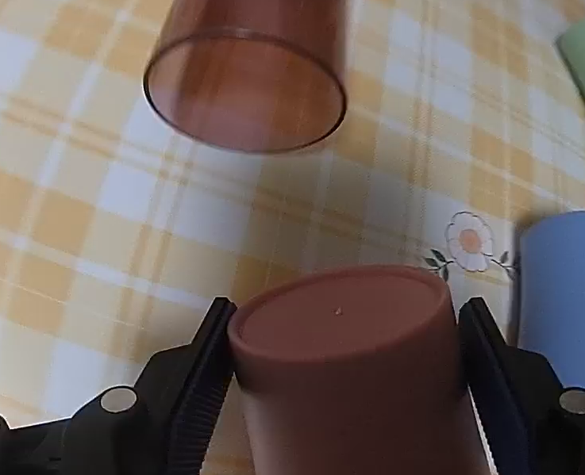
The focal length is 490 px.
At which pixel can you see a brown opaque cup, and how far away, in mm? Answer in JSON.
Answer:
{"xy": [363, 439], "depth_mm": 88}

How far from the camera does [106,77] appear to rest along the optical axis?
0.582 ft

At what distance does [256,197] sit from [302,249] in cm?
2.7

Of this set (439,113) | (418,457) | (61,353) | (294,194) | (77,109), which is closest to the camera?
(418,457)

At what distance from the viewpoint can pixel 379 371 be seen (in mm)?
90

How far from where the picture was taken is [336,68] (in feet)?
0.471

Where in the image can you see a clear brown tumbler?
[255, 43]

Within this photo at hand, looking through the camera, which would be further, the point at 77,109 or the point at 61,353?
the point at 77,109

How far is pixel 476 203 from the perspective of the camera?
233 millimetres

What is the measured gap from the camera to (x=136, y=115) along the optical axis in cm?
17.9

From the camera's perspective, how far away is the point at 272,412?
0.316 ft

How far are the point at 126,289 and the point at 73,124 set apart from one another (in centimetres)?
6.5

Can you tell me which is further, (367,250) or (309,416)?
(367,250)

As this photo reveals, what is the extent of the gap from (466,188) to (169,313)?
154mm

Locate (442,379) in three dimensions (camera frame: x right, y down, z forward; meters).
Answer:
(0.030, 0.030, 0.095)

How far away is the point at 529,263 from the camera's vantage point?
8.28 inches

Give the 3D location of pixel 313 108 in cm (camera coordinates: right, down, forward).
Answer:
(0.7, -4.3, 15.8)

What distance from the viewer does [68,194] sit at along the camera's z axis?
0.163m

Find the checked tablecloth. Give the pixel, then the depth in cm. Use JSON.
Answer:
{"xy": [33, 162], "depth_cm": 16.0}

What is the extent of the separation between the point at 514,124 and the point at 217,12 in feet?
0.660
